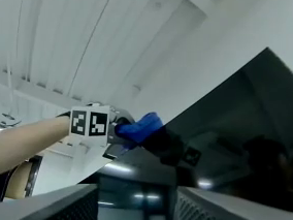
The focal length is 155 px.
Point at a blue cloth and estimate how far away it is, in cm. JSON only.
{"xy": [140, 129], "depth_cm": 43.5}
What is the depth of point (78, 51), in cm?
150.1
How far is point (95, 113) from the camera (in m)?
0.330
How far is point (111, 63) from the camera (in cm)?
163.1
